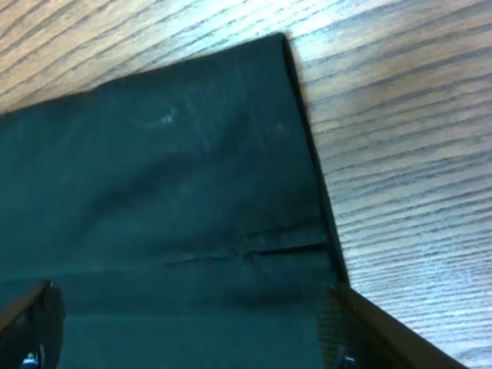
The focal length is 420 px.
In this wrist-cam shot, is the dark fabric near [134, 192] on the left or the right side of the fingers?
Left.
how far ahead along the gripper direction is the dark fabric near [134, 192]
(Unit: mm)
~120 millimeters.
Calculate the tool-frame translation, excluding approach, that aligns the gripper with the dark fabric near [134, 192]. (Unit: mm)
30 millimeters left and 40 millimeters down.
